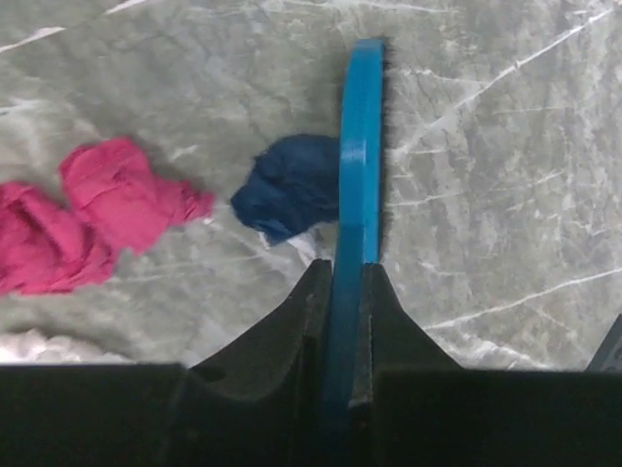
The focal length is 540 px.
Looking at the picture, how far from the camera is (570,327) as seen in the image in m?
0.32

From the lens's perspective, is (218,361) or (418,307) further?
(418,307)

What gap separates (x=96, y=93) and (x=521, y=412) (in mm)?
189

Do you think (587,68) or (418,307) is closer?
(587,68)

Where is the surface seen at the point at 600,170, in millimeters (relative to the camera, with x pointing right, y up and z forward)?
(153, 33, 271)

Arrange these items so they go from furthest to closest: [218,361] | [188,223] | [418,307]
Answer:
[418,307]
[188,223]
[218,361]

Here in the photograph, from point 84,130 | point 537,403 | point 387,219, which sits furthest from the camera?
point 387,219

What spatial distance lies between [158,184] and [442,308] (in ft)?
0.53

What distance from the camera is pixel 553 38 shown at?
0.23 m

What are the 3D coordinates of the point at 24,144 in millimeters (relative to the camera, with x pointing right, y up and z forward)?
(-96, 30, 192)

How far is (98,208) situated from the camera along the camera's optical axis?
0.19 m

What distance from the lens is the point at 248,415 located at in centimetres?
4.5

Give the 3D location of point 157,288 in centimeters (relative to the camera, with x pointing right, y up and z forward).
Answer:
(-6.2, -2.2, 23.2)

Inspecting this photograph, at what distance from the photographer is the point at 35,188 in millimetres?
196

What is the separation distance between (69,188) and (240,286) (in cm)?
8.2

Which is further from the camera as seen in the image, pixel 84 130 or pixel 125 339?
pixel 125 339

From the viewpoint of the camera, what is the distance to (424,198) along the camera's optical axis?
24.8cm

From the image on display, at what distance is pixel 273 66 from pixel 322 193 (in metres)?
0.05

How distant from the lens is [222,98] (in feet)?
0.66

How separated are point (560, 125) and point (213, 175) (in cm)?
16.4

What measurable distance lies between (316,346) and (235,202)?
0.427ft

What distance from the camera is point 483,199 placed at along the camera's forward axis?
258 mm

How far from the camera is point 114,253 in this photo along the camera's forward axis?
216 millimetres
